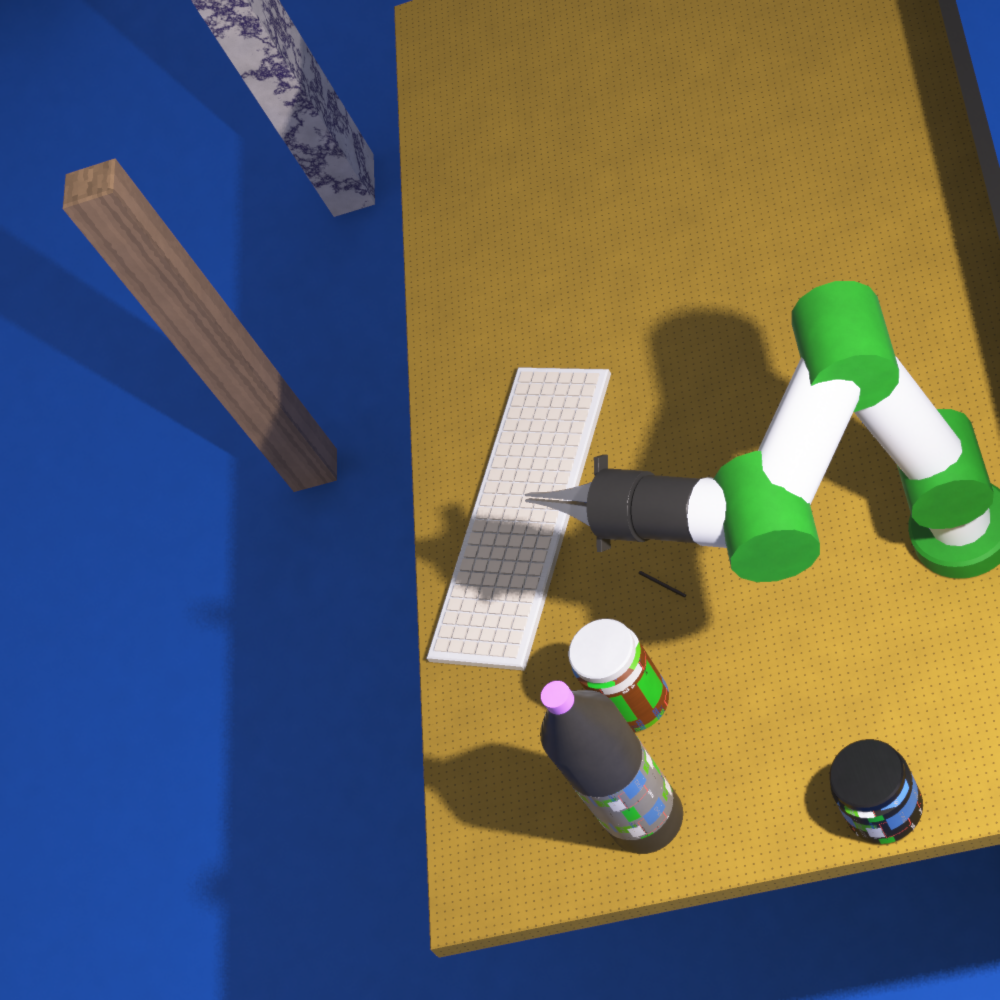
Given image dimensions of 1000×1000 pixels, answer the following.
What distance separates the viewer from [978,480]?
2250 mm

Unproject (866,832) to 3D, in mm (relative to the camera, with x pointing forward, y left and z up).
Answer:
(2233, -390, -353)

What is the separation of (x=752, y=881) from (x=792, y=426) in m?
0.530

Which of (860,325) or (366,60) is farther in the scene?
(366,60)

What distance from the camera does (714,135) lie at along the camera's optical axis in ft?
9.483

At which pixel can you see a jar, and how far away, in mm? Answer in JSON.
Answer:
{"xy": [619, 671], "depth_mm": 2330}

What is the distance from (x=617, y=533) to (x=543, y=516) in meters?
0.465

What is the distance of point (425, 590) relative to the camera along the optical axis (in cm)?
265.4

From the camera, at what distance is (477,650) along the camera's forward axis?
2.556 meters

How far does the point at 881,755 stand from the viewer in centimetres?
220.5

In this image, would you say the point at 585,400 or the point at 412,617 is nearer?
the point at 585,400

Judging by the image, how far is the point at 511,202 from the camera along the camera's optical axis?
2.961m

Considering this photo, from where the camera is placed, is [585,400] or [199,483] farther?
[199,483]

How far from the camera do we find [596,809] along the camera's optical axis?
89.20 inches

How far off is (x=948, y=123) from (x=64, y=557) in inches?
76.46

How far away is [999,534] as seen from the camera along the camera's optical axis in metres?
2.363

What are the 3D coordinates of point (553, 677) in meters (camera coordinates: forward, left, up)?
(2.516, -0.064, -0.213)

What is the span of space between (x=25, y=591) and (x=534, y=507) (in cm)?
160.7
